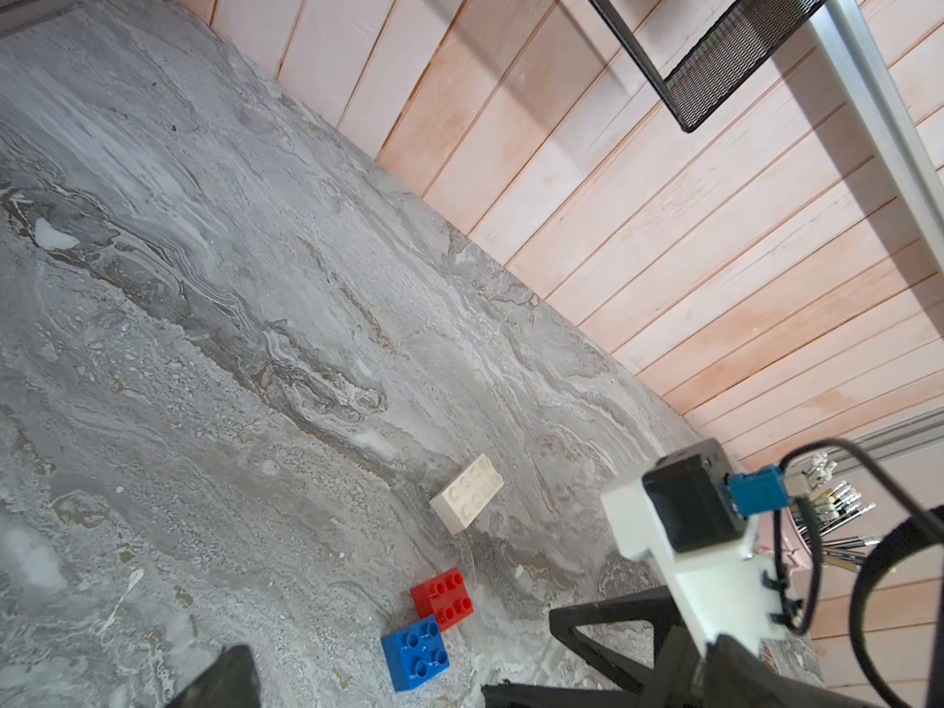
How much lateral travel brings the tool tip in line with the marble?
Left: 18.7 cm.
Along the approach direction, how far is the marble past the fingertips?
20.6 cm.
